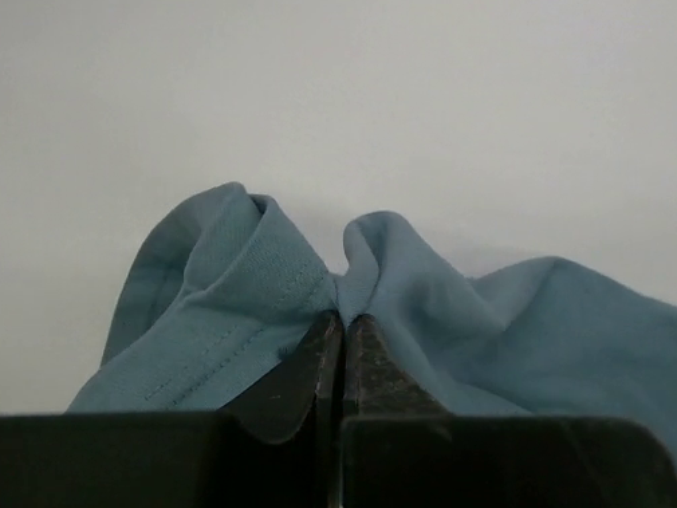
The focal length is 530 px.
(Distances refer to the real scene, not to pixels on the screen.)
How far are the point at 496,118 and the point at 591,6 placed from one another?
143 mm

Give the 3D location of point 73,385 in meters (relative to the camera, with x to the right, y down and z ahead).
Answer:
(-0.172, 0.086, 0.348)

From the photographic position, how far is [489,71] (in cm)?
41.7

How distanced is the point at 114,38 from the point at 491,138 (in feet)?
0.99

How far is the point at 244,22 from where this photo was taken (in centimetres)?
42.7

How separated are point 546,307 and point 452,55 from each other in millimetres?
217

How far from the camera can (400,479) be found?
30mm

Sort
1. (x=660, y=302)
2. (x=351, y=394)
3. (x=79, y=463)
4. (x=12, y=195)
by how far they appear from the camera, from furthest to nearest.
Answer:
1. (x=12, y=195)
2. (x=660, y=302)
3. (x=351, y=394)
4. (x=79, y=463)

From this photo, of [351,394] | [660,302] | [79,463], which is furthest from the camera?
[660,302]

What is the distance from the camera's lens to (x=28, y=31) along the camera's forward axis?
16.59 inches

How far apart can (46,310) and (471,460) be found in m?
0.39

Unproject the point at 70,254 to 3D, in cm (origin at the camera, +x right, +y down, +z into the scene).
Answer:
(-18.5, 0.0, 37.2)

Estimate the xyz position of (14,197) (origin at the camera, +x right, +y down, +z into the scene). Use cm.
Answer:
(-22.9, -4.0, 38.4)

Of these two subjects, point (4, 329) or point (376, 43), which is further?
point (376, 43)

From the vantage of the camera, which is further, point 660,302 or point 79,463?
point 660,302

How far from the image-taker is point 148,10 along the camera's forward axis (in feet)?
1.41

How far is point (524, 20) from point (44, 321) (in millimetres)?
431

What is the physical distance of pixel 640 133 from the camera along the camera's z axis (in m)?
0.40

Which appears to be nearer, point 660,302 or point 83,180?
point 660,302

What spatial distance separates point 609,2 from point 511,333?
31.1 centimetres

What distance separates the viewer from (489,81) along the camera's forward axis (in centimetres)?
41.4

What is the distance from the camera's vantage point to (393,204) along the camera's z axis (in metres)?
0.38

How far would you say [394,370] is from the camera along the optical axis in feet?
0.33
